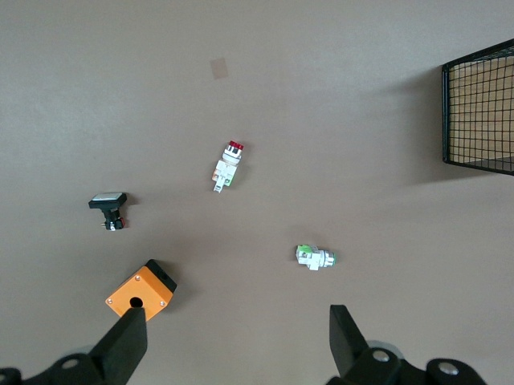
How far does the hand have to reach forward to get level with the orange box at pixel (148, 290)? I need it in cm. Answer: The orange box at pixel (148, 290): 32.5 cm.
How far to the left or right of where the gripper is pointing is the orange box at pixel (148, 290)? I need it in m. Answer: Probably 0.168 m left.
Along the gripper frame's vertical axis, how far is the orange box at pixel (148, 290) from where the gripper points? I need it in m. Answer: It's 0.119 m down.
